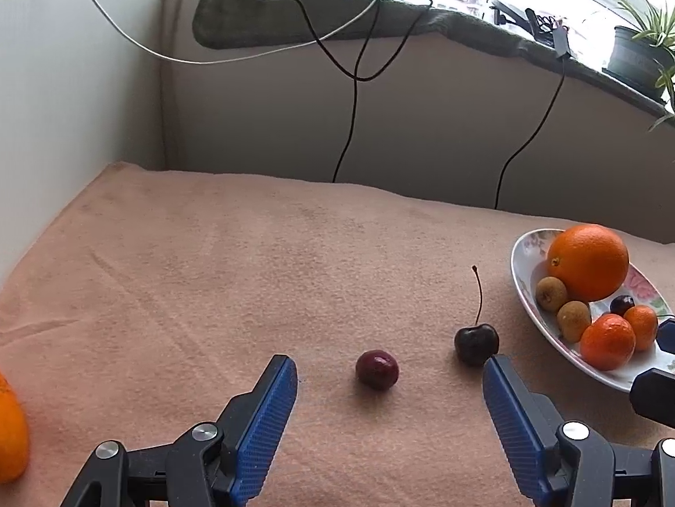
If a scanner bar swept this photo starting at its right side, which would it pass over sooner, the dark stemmed cherry at (477, 344) or the potted plant?
the potted plant

Scanning the photo from the right edge inward, does the red cherry at (378, 369) show up later than the potted plant?
yes

If the potted plant is ranked as less distant from the camera than the dark stemmed cherry at (477, 344), is that ranking wrong or correct?
wrong

Compared with the red cherry at (378, 369), does the potted plant have more room between it and the photo's top edge?
no

If I poke the dark stemmed cherry at (477, 344) on its right side, will it slide toward the centre of the photo?
yes

